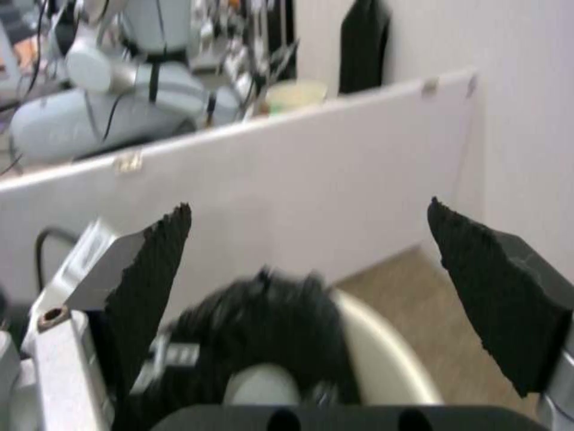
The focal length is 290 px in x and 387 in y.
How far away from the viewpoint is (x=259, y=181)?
0.632m

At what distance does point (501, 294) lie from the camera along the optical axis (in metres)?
0.090

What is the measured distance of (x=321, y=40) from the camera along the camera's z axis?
5.148 feet

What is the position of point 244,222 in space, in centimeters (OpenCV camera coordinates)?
(-9.5, 1.5, 65.6)

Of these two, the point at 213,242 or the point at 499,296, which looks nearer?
the point at 499,296

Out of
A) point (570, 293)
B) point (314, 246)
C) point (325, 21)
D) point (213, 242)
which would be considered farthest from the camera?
point (325, 21)

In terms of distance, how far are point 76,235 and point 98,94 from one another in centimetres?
42.8

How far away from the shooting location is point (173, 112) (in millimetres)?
817

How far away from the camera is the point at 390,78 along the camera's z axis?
1116 millimetres

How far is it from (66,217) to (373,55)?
1.066 meters

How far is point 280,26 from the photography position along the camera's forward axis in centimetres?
226.6

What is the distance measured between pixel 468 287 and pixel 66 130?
1030mm

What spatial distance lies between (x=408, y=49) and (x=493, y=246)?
107.4cm

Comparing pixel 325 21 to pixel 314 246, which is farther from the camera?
pixel 325 21

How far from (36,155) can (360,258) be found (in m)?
0.975

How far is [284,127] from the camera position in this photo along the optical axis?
1.988 feet

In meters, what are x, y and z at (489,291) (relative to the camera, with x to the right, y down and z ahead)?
(0.067, 0.019, 0.095)

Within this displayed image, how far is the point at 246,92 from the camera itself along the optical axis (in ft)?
2.848

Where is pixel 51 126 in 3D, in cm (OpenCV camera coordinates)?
(-66.8, -18.7, 83.0)

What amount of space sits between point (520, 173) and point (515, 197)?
0.051 metres

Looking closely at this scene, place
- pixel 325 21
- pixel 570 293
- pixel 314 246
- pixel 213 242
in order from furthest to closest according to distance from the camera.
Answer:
1. pixel 325 21
2. pixel 314 246
3. pixel 213 242
4. pixel 570 293

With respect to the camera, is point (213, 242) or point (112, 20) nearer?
point (213, 242)

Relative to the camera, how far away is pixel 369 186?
0.769 m
